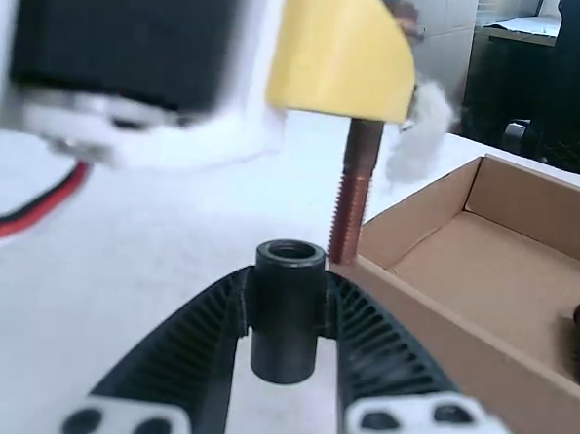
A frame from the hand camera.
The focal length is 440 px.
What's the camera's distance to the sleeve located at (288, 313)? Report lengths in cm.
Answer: Roughly 11.8 cm.
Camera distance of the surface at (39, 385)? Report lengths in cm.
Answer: The surface at (39, 385) sits about 17.3 cm away.
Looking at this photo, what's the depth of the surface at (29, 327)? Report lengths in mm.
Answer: Roughly 197 mm.
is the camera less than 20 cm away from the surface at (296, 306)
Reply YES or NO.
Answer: YES.
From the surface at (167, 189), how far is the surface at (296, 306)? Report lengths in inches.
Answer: Just about 8.5 in.
